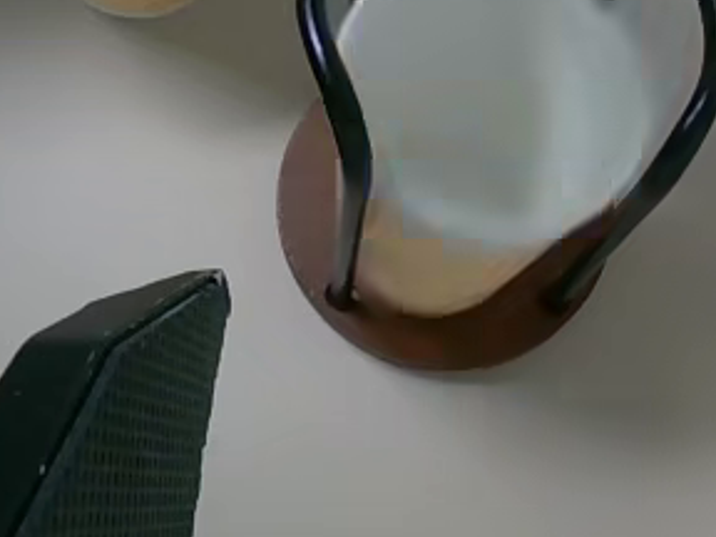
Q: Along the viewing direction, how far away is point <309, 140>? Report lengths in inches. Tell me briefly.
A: From where the picture was taken, point <309, 140> is about 12 inches away.
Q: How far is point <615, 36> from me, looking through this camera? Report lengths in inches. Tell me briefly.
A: Point <615, 36> is at a depth of 9 inches.
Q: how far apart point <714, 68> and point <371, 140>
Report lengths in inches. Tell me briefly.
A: Straight-line distance, point <714, 68> to point <371, 140>: 3 inches.
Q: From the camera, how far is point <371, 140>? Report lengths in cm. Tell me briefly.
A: From the lens, point <371, 140> is about 22 centimetres away.
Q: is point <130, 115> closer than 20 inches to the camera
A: Yep
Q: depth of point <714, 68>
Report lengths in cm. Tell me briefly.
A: Relative to the camera, point <714, 68> sits at a depth of 20 centimetres.
